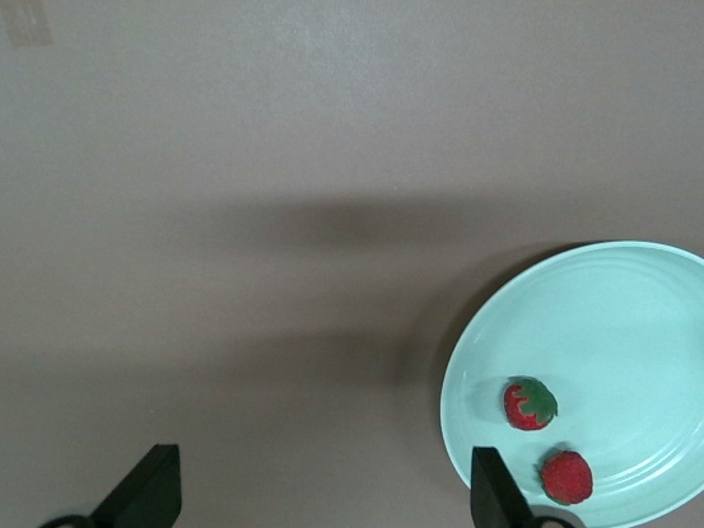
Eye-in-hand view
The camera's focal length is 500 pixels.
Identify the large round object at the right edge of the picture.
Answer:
It is a plate with a raised rim.
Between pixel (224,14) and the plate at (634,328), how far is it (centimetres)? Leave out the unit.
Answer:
30.1
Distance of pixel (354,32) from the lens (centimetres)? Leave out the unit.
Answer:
26.3
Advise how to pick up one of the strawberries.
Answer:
Grip it gently around its sides with light pressure so the soft fruit doesn't bruise.
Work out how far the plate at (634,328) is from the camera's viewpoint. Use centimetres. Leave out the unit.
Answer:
30.4
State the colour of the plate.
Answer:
Pale mint green
